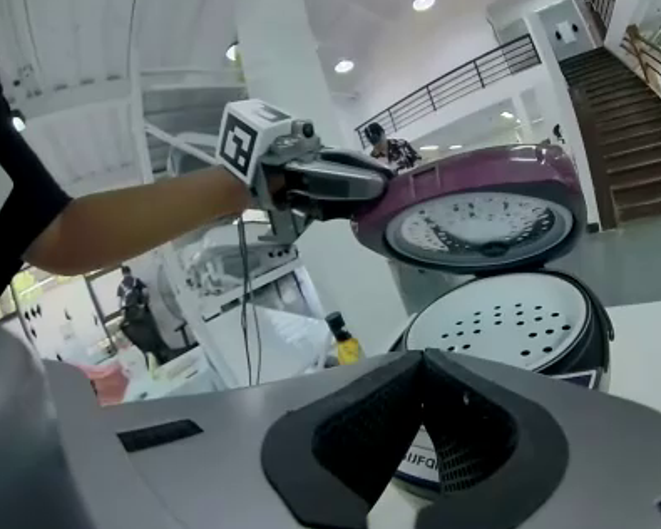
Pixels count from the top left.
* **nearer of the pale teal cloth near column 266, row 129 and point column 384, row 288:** no pale teal cloth in this image
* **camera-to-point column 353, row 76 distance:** 6.49m
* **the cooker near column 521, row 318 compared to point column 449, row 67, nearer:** the cooker near column 521, row 318
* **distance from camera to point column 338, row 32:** 5.25m
